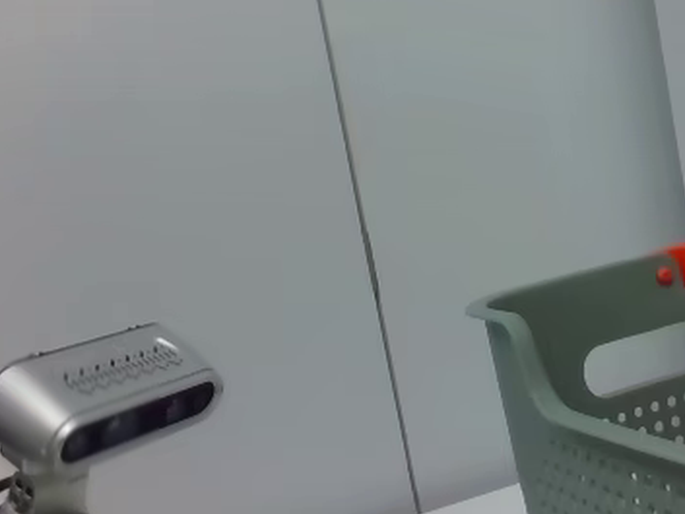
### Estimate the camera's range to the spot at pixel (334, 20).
32.9in

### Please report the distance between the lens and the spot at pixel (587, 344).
22.4in

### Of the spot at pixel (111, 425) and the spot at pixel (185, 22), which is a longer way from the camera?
The spot at pixel (185, 22)

